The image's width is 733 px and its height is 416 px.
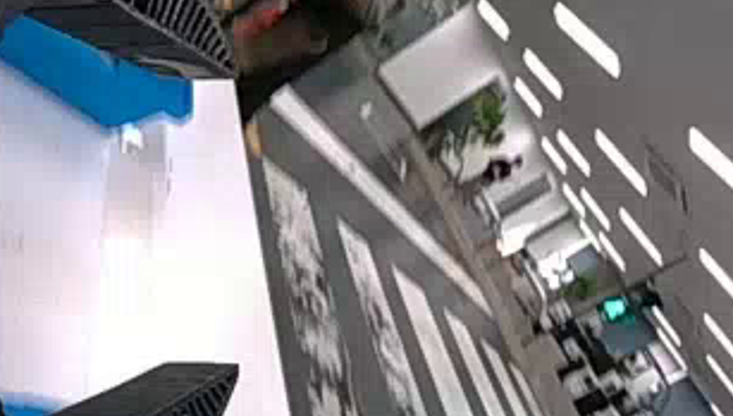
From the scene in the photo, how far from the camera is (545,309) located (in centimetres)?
647.8

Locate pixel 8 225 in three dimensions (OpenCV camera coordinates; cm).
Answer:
(-23.6, 1.2, 36.9)

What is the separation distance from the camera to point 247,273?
593 millimetres

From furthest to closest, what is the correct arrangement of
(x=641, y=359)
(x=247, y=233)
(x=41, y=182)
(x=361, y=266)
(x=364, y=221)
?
(x=641, y=359) → (x=364, y=221) → (x=361, y=266) → (x=247, y=233) → (x=41, y=182)

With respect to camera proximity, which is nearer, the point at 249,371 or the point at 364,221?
the point at 249,371

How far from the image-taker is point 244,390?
472mm

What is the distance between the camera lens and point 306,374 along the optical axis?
82.76 inches

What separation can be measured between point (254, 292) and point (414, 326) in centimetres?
309.2

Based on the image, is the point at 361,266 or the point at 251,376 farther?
the point at 361,266

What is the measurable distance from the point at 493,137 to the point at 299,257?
4.812m

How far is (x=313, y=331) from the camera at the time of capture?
7.734 feet

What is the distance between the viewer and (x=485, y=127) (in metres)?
6.899

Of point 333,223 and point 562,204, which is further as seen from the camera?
point 562,204

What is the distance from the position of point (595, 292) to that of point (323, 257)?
472.5 cm

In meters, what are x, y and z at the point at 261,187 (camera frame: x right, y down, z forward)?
(-0.536, -0.104, 2.766)

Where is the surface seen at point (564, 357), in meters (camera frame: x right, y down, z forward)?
(2.528, 1.910, 6.343)

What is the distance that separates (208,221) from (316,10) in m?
1.650

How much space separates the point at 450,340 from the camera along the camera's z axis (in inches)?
159.77

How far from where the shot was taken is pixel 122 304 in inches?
16.23

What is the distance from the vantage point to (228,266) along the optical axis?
1.864 ft

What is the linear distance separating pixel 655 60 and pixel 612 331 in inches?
145.85

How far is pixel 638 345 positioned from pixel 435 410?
4455mm

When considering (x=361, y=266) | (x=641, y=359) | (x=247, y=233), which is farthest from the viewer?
(x=641, y=359)
